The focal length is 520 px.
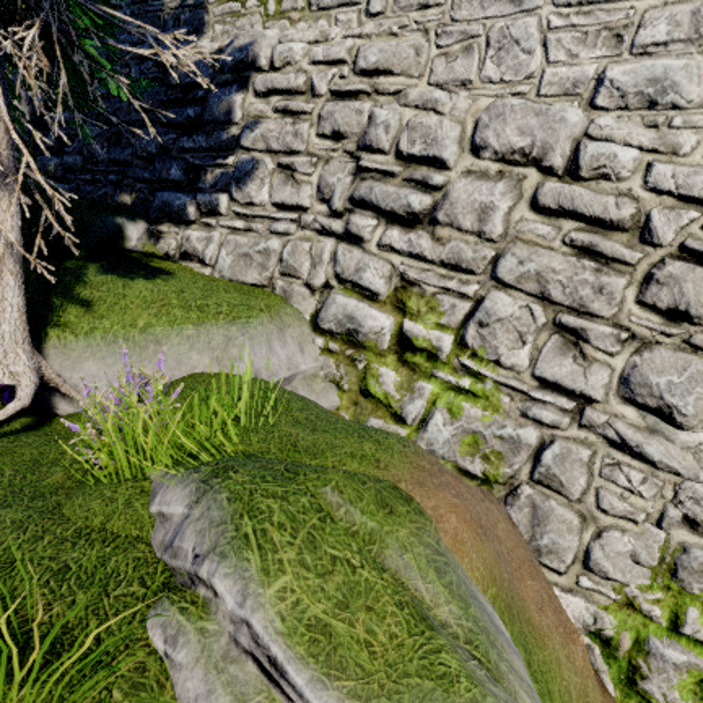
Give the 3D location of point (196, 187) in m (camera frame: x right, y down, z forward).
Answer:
(-2.09, -2.18, 6.89)

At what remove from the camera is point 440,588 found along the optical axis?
2.36 metres

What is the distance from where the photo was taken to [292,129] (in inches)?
240

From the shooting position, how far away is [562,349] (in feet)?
15.6

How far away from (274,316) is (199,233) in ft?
6.80

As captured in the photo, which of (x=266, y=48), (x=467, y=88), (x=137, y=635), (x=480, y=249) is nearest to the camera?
(x=137, y=635)

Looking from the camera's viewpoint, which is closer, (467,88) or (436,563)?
(436,563)

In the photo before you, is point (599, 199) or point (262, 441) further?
point (599, 199)

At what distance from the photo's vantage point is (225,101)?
6.51 meters

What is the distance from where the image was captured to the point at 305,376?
18.3 feet

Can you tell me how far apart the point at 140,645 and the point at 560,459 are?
3805 mm

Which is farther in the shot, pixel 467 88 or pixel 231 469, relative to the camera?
pixel 467 88

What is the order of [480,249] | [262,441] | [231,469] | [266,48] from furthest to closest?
1. [266,48]
2. [480,249]
3. [262,441]
4. [231,469]

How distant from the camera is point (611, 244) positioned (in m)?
4.49

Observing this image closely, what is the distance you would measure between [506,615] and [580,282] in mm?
2842

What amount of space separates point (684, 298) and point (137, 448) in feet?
13.9

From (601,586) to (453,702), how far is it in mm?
3476

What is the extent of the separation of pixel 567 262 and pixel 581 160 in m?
0.87

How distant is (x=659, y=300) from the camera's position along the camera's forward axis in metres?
4.36

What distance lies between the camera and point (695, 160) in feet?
14.5

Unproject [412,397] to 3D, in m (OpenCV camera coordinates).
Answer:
(0.60, 0.47, 5.26)

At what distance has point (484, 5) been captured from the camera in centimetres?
526

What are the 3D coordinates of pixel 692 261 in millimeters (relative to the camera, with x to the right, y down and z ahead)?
(2708, -718, 4300)
